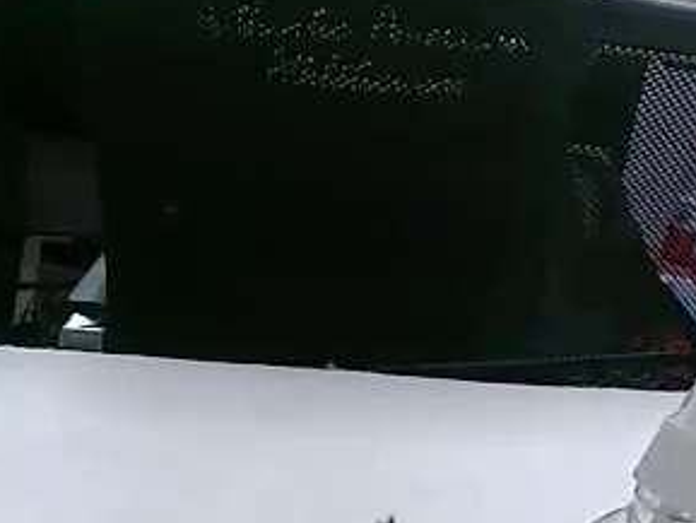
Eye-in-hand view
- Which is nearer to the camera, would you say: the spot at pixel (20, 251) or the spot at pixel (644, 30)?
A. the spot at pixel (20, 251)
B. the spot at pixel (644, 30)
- B. the spot at pixel (644, 30)
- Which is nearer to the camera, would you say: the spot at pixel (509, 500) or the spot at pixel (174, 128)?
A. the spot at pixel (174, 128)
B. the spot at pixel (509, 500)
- B. the spot at pixel (509, 500)
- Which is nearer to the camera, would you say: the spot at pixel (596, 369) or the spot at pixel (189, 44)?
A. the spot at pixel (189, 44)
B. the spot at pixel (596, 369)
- A. the spot at pixel (189, 44)
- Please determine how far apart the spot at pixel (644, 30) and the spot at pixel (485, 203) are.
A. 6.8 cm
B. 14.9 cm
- B. 14.9 cm
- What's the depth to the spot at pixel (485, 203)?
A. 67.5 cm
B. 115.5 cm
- A. 67.5 cm
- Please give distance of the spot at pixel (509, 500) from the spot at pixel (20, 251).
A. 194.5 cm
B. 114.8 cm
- A. 194.5 cm
